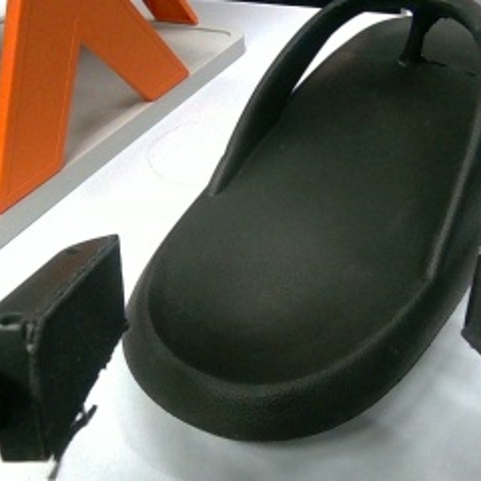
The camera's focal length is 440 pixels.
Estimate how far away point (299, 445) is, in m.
0.117
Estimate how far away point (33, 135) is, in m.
0.182
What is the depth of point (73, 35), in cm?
18.6
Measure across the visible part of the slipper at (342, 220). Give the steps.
Actual size ~ 9.5 cm
Edge pixels: (226, 148), (462, 294)
Size in pixels = sqrt((462 - 226)**2 + (294 - 148)**2) = 278 px
